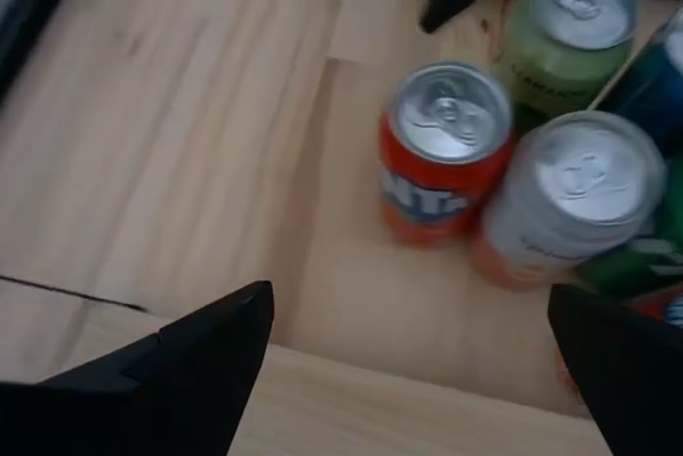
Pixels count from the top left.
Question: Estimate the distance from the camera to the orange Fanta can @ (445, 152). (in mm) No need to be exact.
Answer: Looks like 179 mm.

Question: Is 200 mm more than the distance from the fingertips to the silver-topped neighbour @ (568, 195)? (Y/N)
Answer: Y

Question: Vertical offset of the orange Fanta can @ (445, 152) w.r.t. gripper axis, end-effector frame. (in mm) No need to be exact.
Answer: Around 27 mm up, I think.

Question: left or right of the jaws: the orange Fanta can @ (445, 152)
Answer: Should be right.

